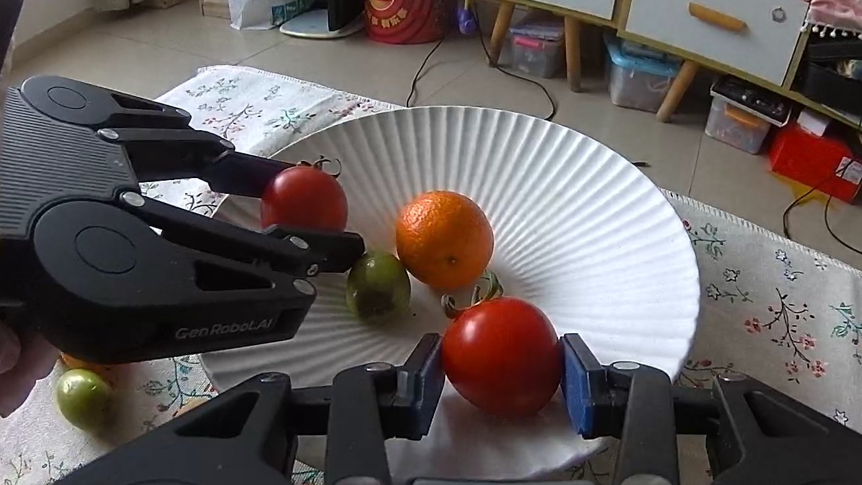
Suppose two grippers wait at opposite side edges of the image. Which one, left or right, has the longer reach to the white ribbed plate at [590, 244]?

Left

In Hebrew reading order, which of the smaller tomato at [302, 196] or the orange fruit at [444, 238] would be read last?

The smaller tomato

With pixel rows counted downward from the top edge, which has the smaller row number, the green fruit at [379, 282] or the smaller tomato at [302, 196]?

The smaller tomato

